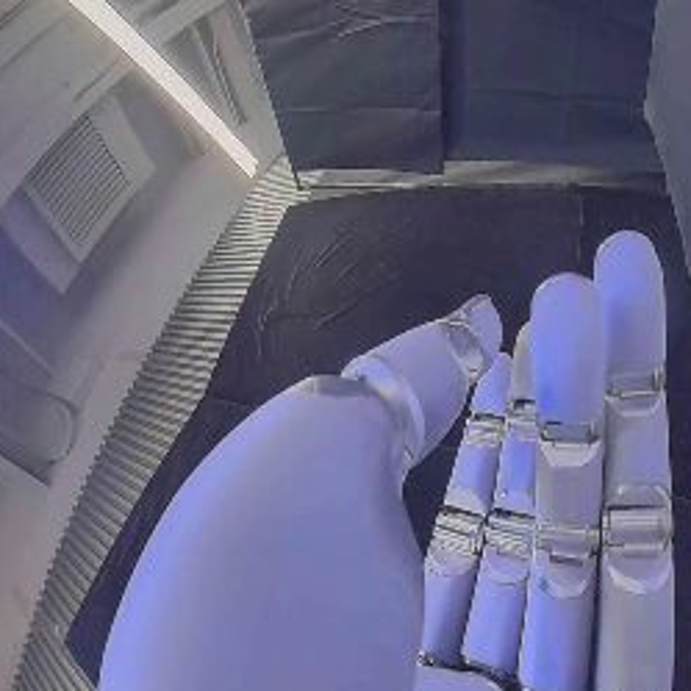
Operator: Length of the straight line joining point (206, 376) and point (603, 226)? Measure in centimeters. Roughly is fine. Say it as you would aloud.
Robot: One hundred thirty centimetres
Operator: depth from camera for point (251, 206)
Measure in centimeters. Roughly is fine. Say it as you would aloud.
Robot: One hundred eighty centimetres
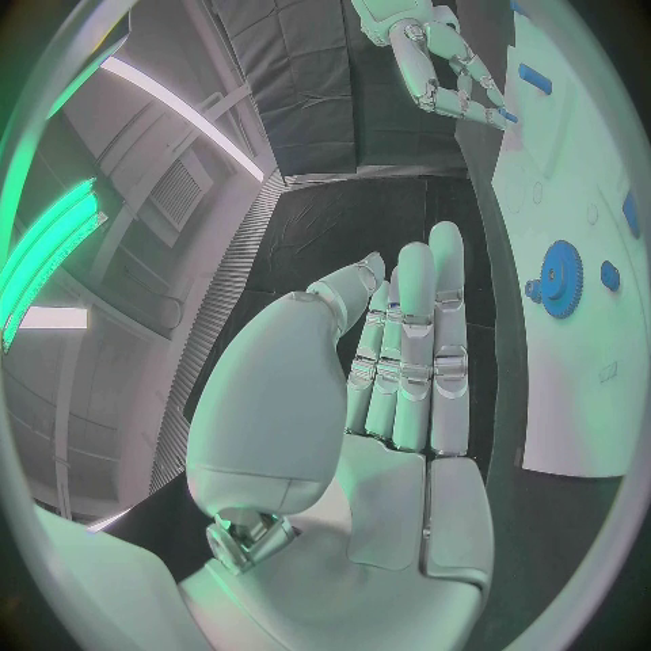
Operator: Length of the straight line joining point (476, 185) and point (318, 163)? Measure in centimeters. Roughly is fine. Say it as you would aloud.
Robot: One hundred seventeen centimetres
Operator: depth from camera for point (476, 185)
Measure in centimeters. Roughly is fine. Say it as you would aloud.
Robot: Twenty-nine centimetres
